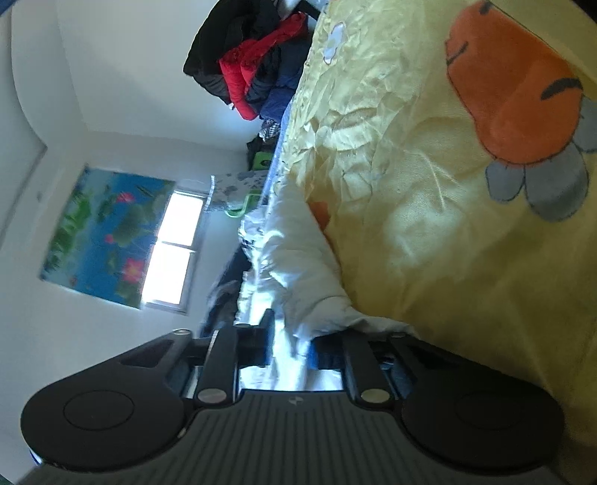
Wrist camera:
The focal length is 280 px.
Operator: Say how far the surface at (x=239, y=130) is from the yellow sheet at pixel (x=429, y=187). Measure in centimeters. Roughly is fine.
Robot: 267 centimeters.
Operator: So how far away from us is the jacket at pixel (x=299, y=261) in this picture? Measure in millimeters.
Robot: 133 millimeters.
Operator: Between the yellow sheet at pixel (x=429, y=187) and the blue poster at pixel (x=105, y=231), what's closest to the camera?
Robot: The yellow sheet.
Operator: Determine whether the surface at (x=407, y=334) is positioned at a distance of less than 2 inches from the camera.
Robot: Nope.
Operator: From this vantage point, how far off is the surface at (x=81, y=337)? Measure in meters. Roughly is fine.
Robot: 1.75 meters.
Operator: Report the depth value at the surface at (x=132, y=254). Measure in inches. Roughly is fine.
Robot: 83 inches.
